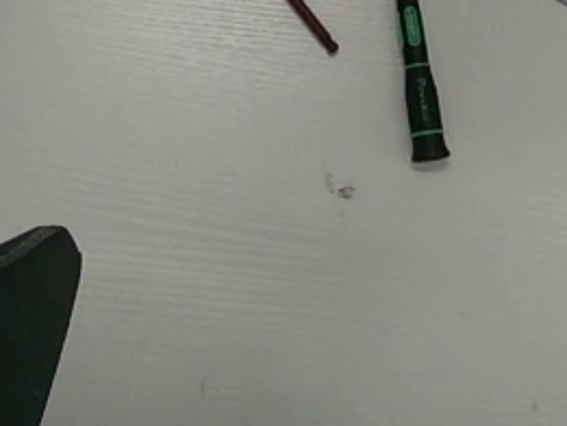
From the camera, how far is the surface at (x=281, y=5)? The camera is 42.9 centimetres from the surface at (x=281, y=5).
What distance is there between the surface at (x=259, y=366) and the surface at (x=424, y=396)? They're about 8.3 centimetres apart.
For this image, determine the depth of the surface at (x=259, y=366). Its depth is about 42.0 centimetres.
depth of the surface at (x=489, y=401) Looks like 42.2 centimetres.
